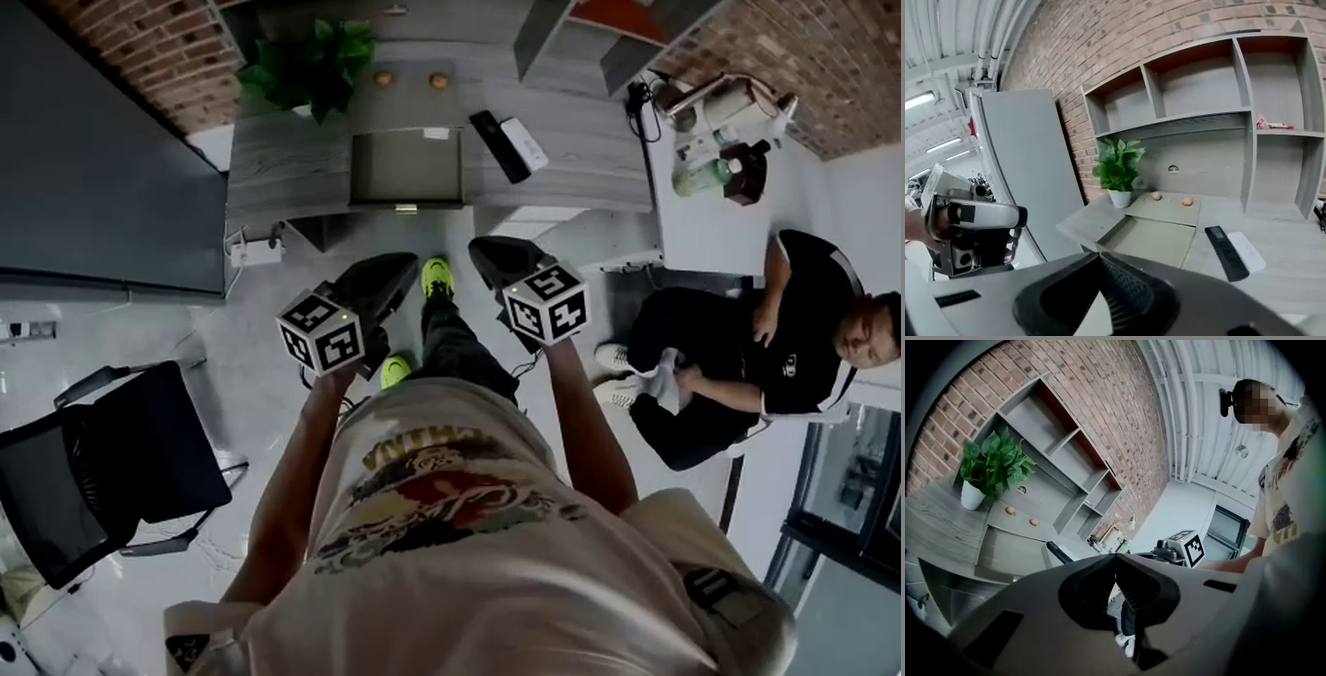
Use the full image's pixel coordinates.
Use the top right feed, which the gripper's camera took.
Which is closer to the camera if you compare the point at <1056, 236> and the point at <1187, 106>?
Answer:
The point at <1187, 106>.
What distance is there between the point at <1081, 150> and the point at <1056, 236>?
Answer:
69.3 cm.
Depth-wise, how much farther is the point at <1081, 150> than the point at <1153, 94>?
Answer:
53.4 cm.
